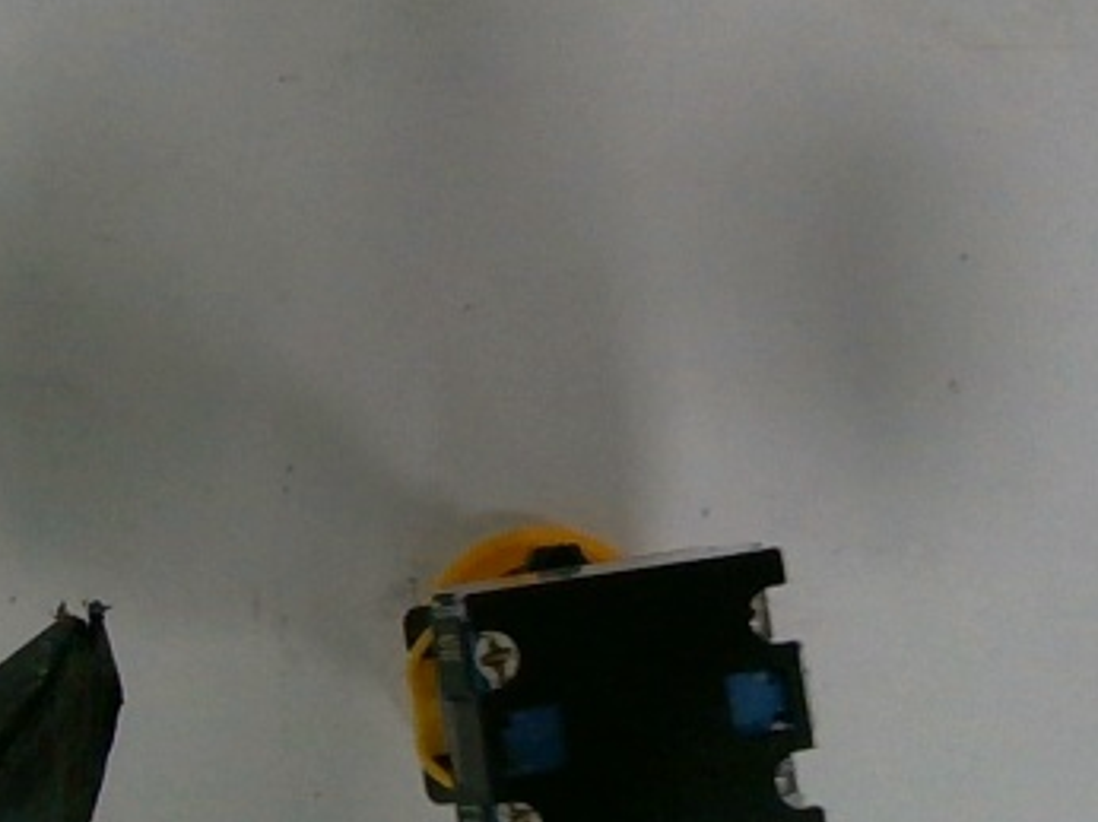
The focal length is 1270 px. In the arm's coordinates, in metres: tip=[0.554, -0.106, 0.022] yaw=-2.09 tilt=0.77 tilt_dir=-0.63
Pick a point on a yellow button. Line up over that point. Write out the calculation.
Yellow button: at (620, 722)
Going straight down, the gripper lands at: (562, 632)
Offset right in the image ≈ 0.006 m
Offset up in the image ≈ -0.008 m
Image right, in the arm's axes = (cos(yaw), sin(yaw)) = (cos(-2.09), sin(-2.09)) = (-0.496, -0.868)
Image up, in the arm's axes = (-sin(yaw), cos(yaw)) = (0.868, -0.496)
Move = offset right · image right + offset up · image up = 0.006 · (-0.496, -0.868) + (-0.008) · (0.868, -0.496) = (-0.010, -0.001) m
Target = tip + move = (0.554, -0.106) + (-0.010, -0.001) = (0.544, -0.107) m
Length of the move = √((-0.010)² + (-0.001)²) = 0.010 m
Lined up before moving (within 0.02 m)? 0.010 < 0.02, so yes
